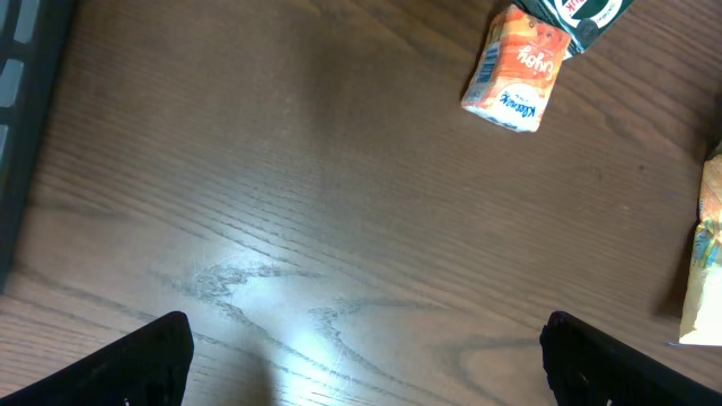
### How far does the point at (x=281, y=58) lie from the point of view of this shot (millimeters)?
approx. 257 mm

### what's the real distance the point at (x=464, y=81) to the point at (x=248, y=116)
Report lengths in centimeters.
approx. 16.2 cm

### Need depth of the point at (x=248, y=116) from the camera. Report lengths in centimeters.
approx. 25.9 cm

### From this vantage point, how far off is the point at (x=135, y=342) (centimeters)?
approx. 7.4 cm

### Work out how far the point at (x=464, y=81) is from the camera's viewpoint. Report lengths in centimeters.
approx. 27.9 cm

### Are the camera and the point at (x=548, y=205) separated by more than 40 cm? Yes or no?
no

